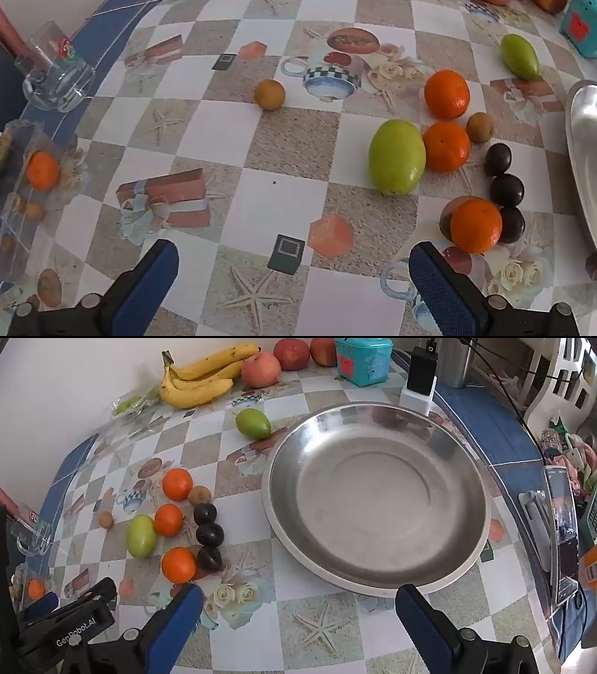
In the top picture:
The checked tablecloth seen at (268, 31) has a depth from the camera of 289 millimetres.
The width of the lone small brown fruit seen at (269, 95) is 27 millimetres.
The distance between the camera and the large green fruit seen at (396, 156) comes out to 166 millimetres.
